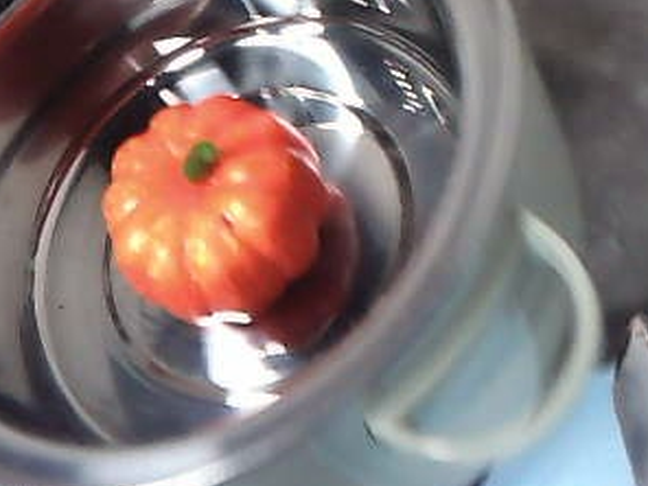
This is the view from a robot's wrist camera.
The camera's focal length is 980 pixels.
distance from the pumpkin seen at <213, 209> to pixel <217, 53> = 10.8 centimetres
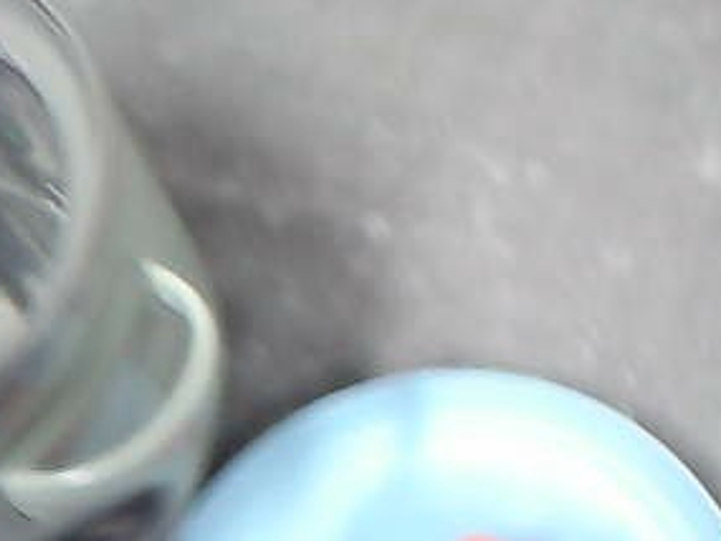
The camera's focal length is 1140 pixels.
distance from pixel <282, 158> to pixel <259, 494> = 16.7 centimetres
